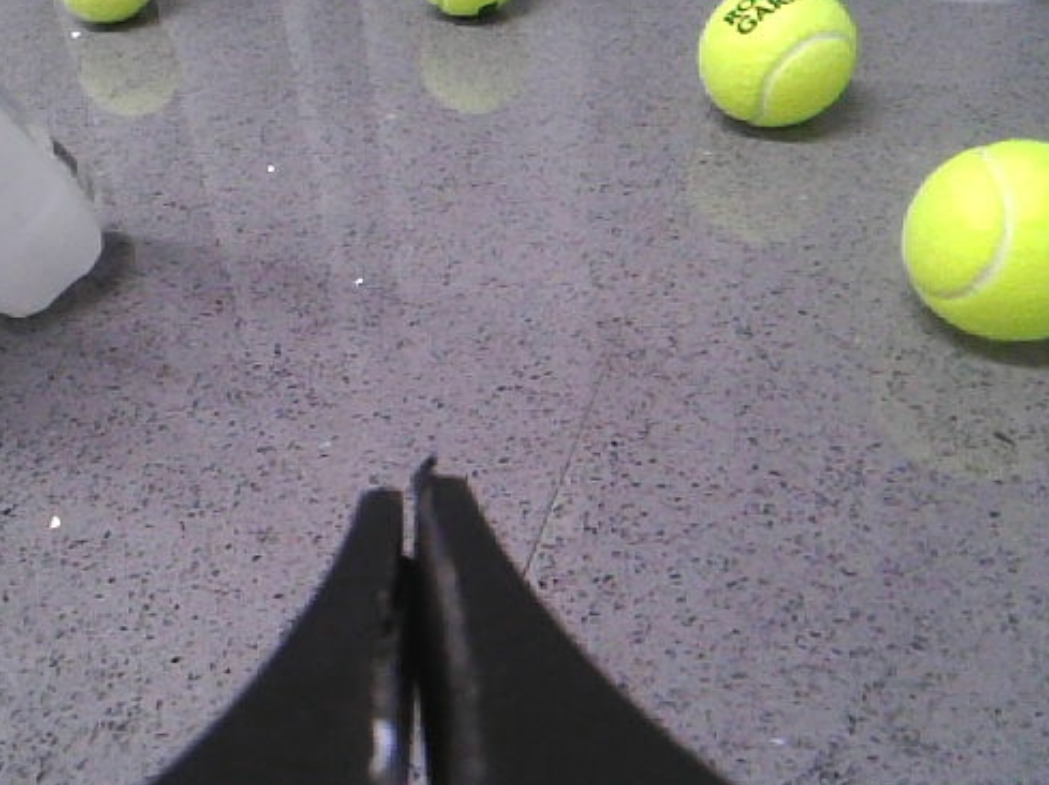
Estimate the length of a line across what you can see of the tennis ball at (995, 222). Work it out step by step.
True span ≈ 6.1 cm
Opposite edges: (995, 144), (995, 339)
Span in pixels = 339 - 144 = 195 px
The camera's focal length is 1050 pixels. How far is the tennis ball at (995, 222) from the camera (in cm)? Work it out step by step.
Depth = focal length × true span / span in pixels = 1050 × 6.1 / 195 = 32.8 cm
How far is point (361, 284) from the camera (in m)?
0.41
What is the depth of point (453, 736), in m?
0.07
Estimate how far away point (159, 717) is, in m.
0.26
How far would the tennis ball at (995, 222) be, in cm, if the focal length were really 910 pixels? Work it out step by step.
Depth = focal length × true span / span in pixels = 910 × 6.1 / 195 = 28.5 cm
